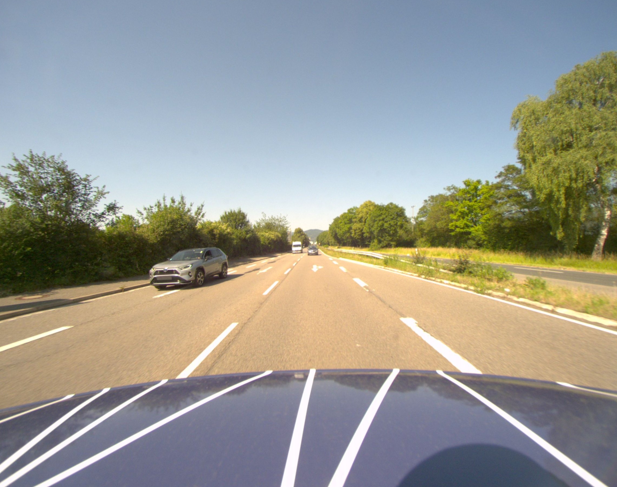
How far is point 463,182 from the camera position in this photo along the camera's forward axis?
137 ft

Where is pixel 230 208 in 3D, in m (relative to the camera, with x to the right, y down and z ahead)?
(-10.48, -4.70, 33.79)

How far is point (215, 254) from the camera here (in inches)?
534

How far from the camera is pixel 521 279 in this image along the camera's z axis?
11.4 metres

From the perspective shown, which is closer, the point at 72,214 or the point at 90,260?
the point at 72,214

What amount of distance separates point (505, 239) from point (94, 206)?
43559mm

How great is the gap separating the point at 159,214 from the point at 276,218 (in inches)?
1752

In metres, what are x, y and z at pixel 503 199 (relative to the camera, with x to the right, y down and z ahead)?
(26.05, -5.82, 32.43)

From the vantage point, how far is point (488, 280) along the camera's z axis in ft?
25.8

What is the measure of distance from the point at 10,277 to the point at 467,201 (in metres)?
48.3

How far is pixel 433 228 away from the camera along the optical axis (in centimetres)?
4864

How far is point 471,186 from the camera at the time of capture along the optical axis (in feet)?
131

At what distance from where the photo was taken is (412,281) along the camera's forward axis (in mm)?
10658

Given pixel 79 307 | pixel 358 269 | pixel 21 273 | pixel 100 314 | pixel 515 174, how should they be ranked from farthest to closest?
pixel 515 174 → pixel 358 269 → pixel 21 273 → pixel 79 307 → pixel 100 314

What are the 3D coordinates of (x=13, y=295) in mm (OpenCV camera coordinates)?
(-10422, 1839, 8948)

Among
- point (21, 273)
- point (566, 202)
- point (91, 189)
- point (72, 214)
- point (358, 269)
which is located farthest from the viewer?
point (566, 202)

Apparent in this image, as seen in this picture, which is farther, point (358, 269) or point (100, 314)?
point (358, 269)

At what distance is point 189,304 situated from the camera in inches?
301

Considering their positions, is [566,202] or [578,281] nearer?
[578,281]

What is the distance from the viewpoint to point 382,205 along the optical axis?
62.3 meters

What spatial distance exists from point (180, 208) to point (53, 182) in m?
8.15

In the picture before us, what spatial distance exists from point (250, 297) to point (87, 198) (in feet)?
31.8

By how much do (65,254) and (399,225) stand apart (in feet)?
194
